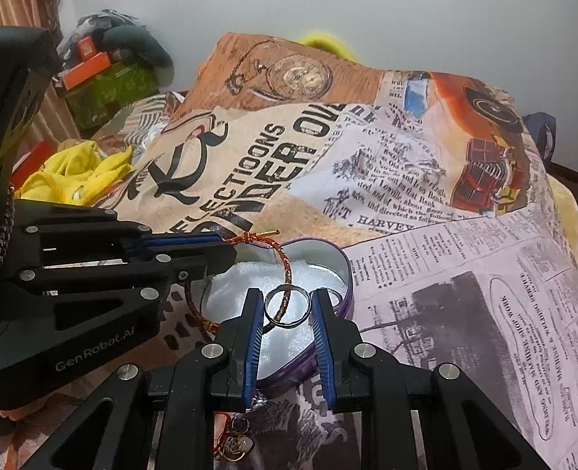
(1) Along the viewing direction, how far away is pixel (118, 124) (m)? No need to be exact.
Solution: 0.90 meters
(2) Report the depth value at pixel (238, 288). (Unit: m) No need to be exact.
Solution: 0.18 meters
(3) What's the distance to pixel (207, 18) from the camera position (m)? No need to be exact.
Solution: 1.07 meters
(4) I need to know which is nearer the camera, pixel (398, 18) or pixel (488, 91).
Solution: Pixel (488, 91)
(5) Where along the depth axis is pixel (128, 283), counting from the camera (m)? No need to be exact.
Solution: 0.09 meters
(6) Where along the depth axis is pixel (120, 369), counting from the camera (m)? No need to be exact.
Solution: 0.06 meters
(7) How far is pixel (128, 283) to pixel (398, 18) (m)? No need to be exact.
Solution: 1.35 meters
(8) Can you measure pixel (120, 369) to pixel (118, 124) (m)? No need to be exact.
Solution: 1.15 meters
